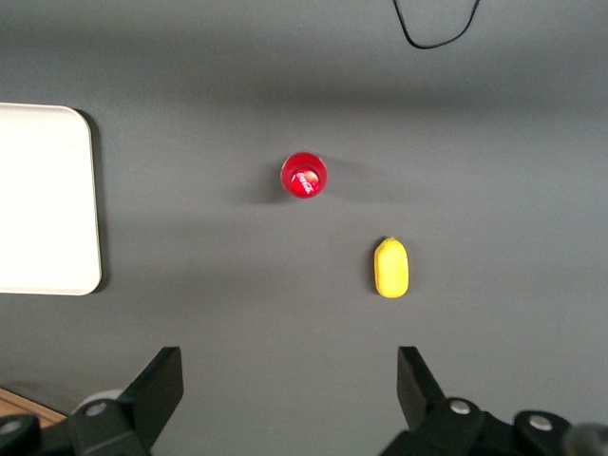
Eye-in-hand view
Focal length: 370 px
[request] Estimate depth: the spot at pixel (497, 406). Report lengths in centimeters. Digits only.
[reply] 60.5
[request] Along the viewing direction, how far away is the spot at pixel (339, 409) (centimeters)? Digits only.
[reply] 59.5
[request] farther from camera: the spot at pixel (522, 326) or the spot at pixel (193, 160)?
[reply] spot at pixel (522, 326)
[request] need distance the spot at pixel (522, 326) to the spot at pixel (339, 409)
Report lengths in centimeters. Digits only.
[reply] 32.1
[request] The spot at pixel (215, 17) closer than 70 cm to the lens? Answer yes or no.
[reply] Yes.
[request] Could you tell me how far apart the spot at pixel (497, 406) and the spot at pixel (24, 199) really are (centimeters)? Digits only.
[reply] 79.2
[request] The spot at pixel (24, 199): less than 30 cm from camera? Answer yes or no.
[reply] No.
